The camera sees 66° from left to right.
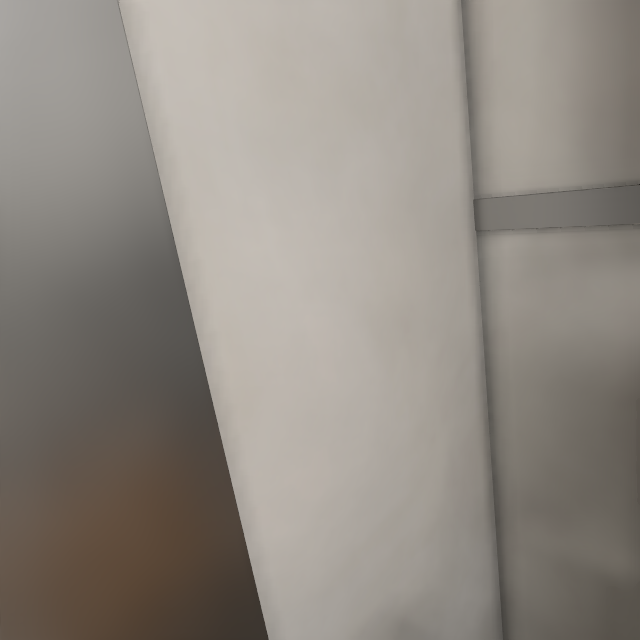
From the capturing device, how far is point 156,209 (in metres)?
0.36

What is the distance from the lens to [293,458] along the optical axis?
0.54m

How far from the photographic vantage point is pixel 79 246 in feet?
1.07

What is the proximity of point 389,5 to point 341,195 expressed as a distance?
0.24 metres

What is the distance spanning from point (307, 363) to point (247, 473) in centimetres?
13.0

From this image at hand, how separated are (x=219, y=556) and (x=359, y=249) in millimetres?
356

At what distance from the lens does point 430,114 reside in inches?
26.43

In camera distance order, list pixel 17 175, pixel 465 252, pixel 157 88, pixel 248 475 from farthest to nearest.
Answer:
pixel 465 252 → pixel 248 475 → pixel 157 88 → pixel 17 175

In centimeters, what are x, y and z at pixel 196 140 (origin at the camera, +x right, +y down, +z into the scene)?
(-10.5, -15.3, 42.1)

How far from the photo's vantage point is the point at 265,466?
1.671 ft

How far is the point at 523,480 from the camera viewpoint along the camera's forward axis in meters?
0.88

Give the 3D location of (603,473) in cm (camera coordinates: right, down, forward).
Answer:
(44.4, 24.1, 77.4)

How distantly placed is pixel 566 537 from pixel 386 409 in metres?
0.47

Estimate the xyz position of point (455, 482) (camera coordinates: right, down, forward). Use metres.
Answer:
(0.224, 0.268, 0.816)

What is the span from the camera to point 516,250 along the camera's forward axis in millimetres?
760

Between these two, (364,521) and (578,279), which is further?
(578,279)

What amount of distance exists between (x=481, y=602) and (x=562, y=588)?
14.7 cm

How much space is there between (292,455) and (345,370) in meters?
0.12

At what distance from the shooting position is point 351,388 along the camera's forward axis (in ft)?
1.97

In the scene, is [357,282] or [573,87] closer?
[357,282]

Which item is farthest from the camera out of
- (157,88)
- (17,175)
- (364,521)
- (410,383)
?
(410,383)

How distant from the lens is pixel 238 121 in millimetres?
450
